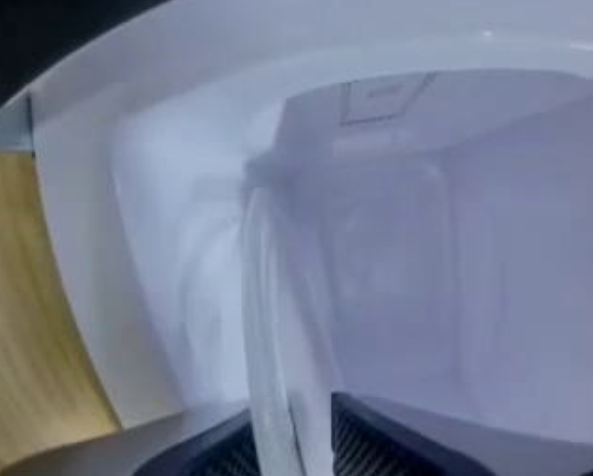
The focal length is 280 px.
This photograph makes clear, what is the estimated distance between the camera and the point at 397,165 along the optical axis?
0.291 meters

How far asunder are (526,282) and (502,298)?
0.035 m

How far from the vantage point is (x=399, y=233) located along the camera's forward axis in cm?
29.8

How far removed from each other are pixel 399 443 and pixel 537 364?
0.208 m

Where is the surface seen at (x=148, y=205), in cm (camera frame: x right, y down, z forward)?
(-3.9, -0.9, 7.0)

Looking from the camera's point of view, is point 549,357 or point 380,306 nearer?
point 549,357

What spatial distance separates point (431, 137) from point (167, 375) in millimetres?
279

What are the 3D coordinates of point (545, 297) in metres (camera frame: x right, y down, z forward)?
(0.191, 0.043, 0.171)

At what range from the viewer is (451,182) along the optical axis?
27.7cm

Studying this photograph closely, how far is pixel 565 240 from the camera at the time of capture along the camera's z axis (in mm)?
150

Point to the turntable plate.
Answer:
(287, 401)

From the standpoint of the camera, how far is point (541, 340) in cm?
17.3

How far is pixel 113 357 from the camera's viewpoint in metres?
0.066

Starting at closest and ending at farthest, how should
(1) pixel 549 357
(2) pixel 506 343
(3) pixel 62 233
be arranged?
(3) pixel 62 233 < (1) pixel 549 357 < (2) pixel 506 343

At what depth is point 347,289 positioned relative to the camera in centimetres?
30.9

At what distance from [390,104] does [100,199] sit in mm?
180

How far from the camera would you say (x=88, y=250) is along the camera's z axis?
6.2 centimetres

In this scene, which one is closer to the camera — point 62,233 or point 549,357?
point 62,233
